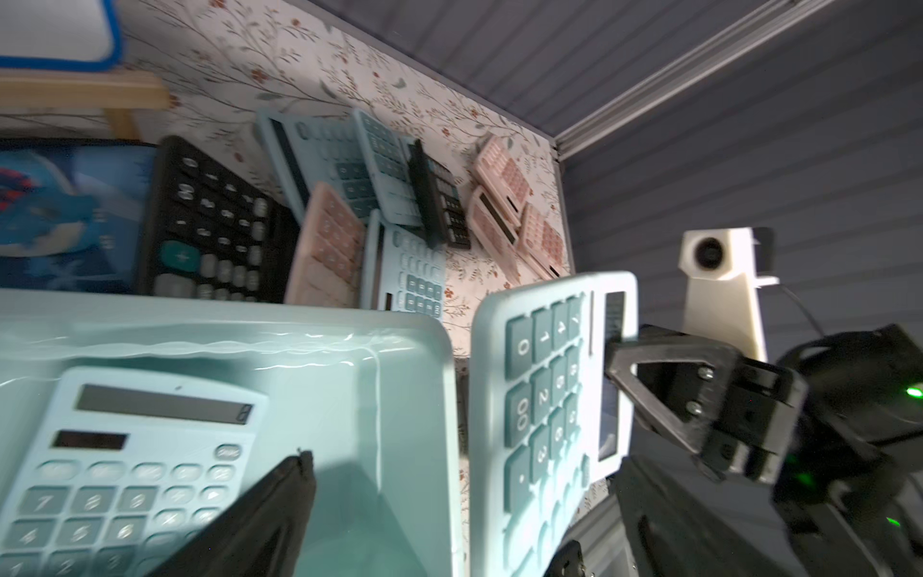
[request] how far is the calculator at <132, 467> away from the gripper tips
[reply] 26.2 centimeters
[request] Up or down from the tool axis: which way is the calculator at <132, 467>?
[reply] down
